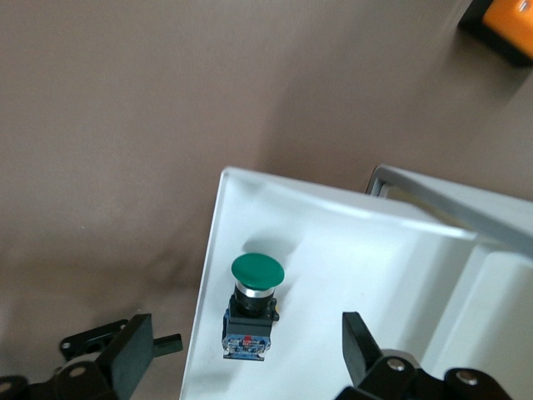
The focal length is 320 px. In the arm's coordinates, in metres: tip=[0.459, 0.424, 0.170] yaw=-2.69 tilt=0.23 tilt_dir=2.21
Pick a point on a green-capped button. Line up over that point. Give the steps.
Green-capped button: pixel (255, 303)
Where the gripper would land: (247, 242)
Gap right in the picture ~ 0.004 m
Gap up in the picture ~ -0.034 m
Picture right, in the arm's axes = (cos(yaw), sin(yaw)) = (cos(-2.69), sin(-2.69)) = (-0.900, -0.436)
Picture up, in the arm's axes = (-sin(yaw), cos(yaw)) = (0.436, -0.900)
Move = gap right * picture right + gap up * picture up = 0.004 * (-0.900, -0.436) + (-0.034) * (0.436, -0.900) = (-0.018, 0.029) m
Goal = tip + move = (0.459, 0.424) + (-0.018, 0.029) = (0.441, 0.453) m
Length of the move = sqrt((-0.018)**2 + 0.029**2) = 0.034 m
Already lined up (within 0.02 m)? 0.034 >= 0.02, so no
